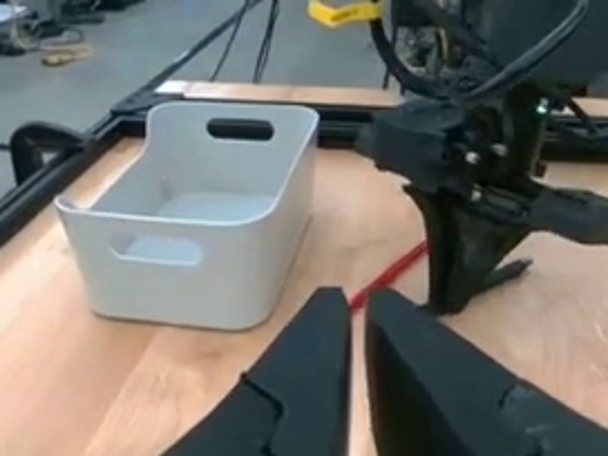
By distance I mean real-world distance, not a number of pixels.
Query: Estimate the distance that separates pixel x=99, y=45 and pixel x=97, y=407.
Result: 398.5 centimeters
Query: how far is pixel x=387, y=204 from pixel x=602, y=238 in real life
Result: 24.2 centimeters
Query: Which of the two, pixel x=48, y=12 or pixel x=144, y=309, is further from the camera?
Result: pixel x=48, y=12
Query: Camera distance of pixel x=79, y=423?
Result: 39.2 centimeters
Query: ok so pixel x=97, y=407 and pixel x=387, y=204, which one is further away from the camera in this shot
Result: pixel x=387, y=204
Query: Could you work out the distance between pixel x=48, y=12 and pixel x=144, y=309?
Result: 427.6 centimeters
